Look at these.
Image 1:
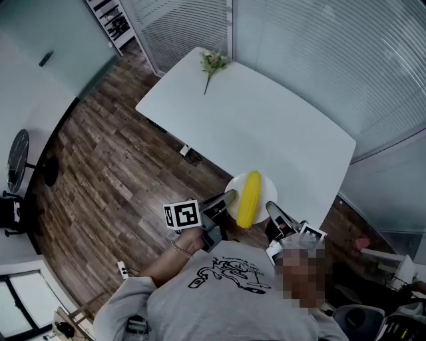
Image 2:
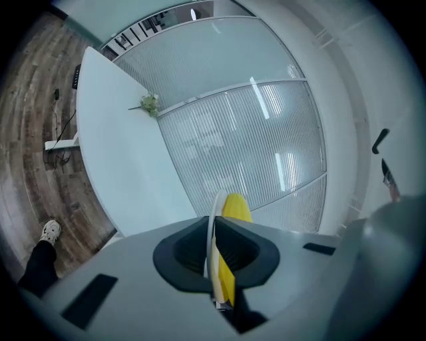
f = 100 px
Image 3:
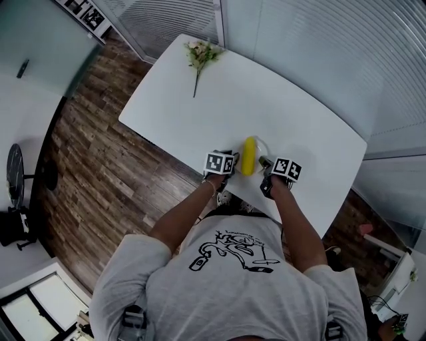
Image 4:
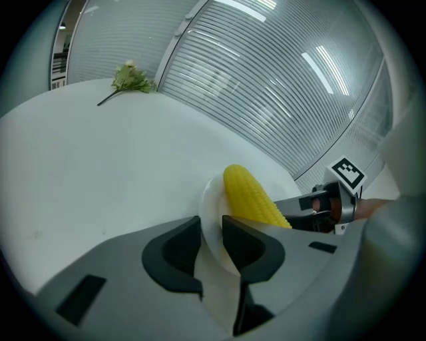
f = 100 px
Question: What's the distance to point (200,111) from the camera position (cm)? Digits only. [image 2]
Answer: 74.8

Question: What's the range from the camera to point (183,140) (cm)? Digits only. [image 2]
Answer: 79.5

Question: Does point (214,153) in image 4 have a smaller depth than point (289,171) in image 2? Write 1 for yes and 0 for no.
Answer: 1

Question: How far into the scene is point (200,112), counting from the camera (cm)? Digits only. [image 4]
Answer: 43.4

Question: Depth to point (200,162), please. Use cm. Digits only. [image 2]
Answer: 83.4

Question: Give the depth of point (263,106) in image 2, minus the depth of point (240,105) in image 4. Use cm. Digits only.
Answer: 30.5

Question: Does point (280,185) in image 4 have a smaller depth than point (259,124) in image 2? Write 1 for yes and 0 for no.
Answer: 1

